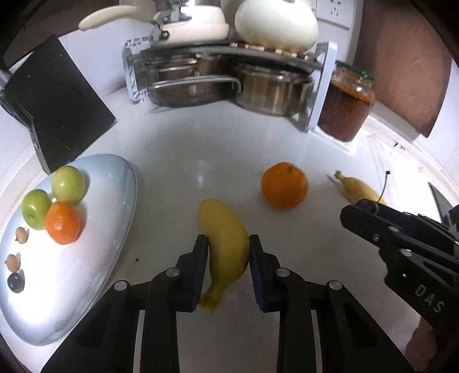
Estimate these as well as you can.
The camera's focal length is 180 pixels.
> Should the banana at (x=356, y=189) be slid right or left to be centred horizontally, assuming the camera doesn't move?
Left
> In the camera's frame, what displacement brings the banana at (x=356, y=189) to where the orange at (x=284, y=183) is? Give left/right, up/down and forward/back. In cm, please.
10.3 cm left, 0.4 cm up, 1.7 cm back
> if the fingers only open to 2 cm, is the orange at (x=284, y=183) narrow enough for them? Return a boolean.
False
